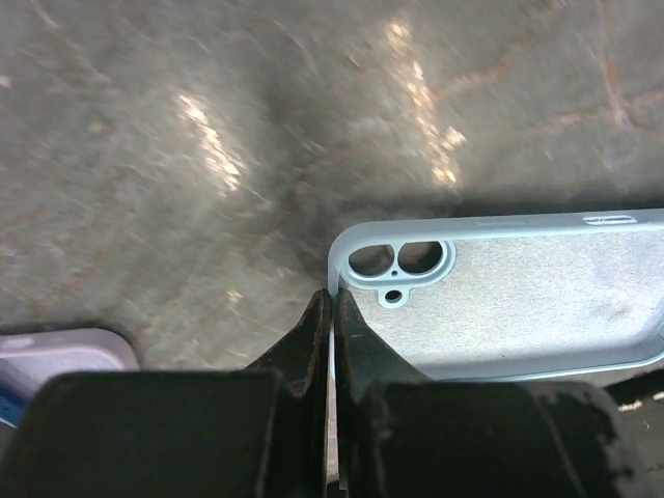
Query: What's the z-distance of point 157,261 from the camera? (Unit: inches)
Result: 5.8
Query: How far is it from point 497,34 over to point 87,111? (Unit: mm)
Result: 126
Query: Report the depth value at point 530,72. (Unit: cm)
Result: 12.6
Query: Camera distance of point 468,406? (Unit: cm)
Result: 3.4
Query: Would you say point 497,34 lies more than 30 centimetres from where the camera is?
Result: no
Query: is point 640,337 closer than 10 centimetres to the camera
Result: no
